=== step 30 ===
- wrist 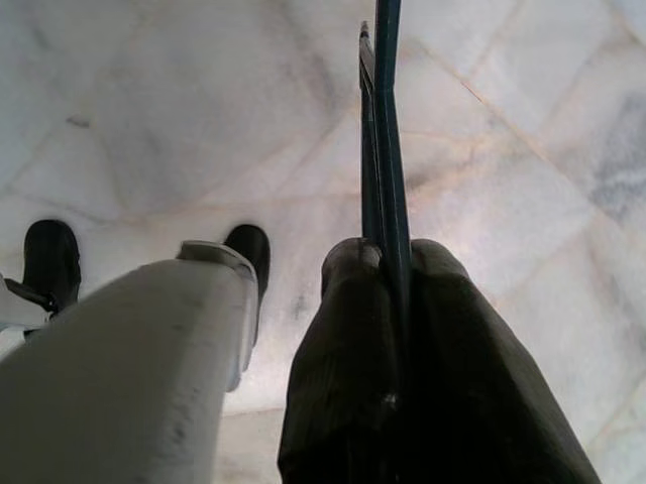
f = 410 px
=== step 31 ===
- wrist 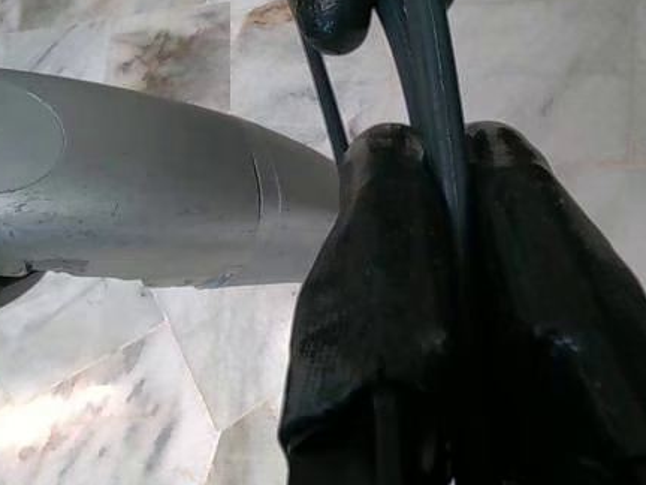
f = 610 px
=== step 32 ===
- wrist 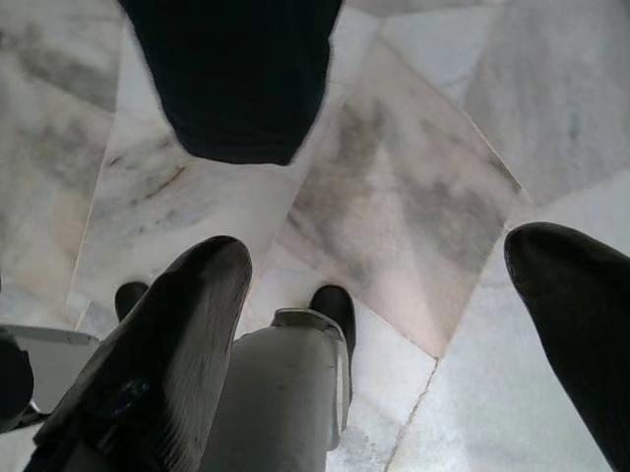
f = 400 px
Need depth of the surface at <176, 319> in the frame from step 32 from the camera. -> About 6.4 cm
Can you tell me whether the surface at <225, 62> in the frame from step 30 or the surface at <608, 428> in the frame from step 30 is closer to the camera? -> The surface at <225, 62> in the frame from step 30
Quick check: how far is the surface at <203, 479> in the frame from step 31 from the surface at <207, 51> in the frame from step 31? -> About 77.3 cm
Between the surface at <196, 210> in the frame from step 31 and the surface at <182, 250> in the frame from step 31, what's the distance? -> About 2.0 cm
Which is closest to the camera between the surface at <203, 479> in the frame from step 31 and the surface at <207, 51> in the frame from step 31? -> The surface at <203, 479> in the frame from step 31
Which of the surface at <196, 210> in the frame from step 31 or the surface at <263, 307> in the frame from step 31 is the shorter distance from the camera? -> The surface at <196, 210> in the frame from step 31
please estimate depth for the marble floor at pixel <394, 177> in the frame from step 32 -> About 62.4 cm
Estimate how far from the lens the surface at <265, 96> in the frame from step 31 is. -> About 108.5 cm
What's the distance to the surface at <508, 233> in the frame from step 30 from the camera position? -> About 64.6 cm
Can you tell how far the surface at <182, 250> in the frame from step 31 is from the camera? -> About 27.2 cm
